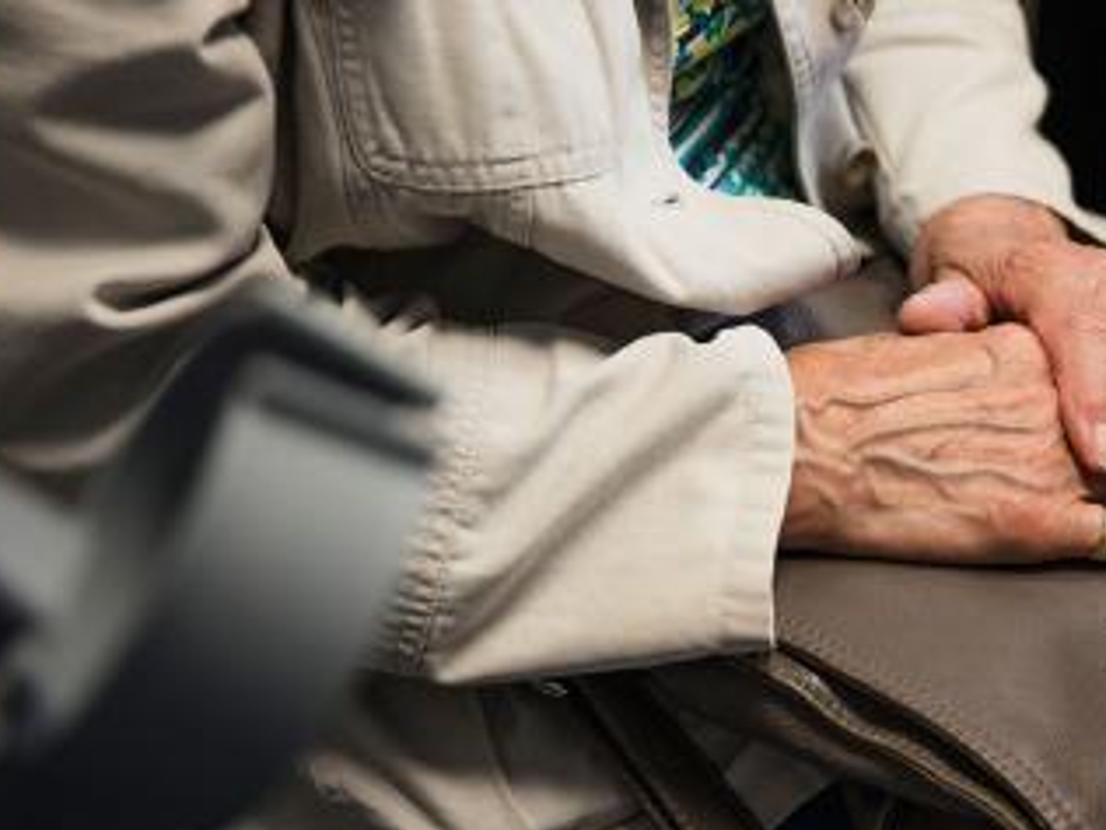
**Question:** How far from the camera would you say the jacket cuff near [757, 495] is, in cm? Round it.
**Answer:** 125 cm

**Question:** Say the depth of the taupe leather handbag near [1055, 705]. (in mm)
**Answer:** 1241 mm

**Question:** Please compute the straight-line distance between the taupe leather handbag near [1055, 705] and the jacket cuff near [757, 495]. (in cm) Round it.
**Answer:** 13 cm

